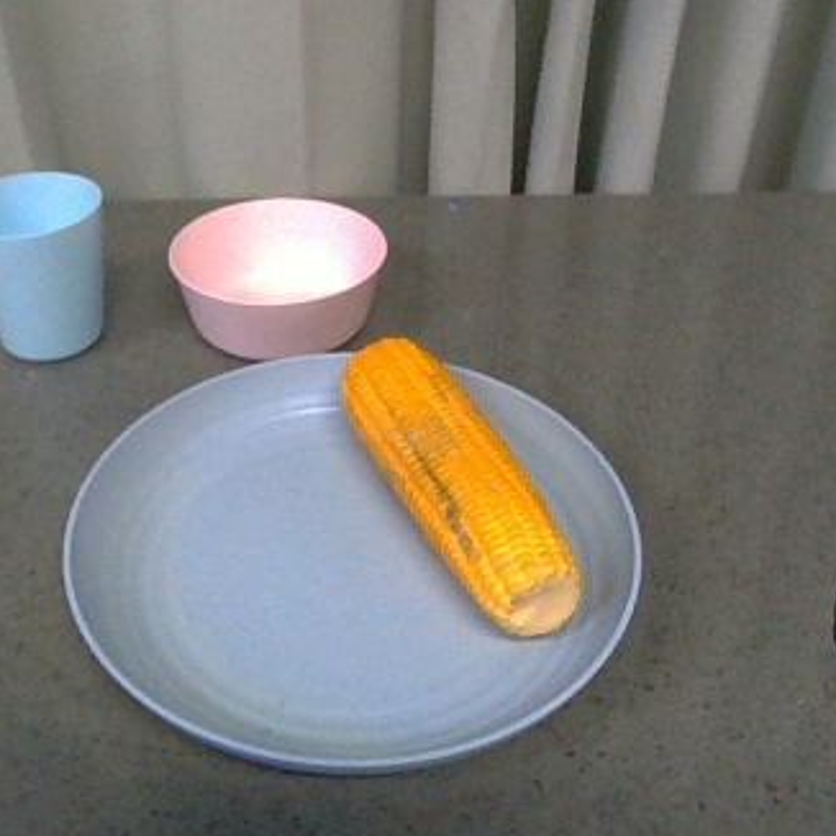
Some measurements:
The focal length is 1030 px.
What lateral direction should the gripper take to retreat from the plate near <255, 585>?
Right
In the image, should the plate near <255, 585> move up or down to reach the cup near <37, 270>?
Up
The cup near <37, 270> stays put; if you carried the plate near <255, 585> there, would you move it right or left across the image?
Left
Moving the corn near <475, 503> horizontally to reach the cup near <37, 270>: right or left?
Left
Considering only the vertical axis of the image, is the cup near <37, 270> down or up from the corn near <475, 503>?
Up
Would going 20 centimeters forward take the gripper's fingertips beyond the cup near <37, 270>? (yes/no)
No
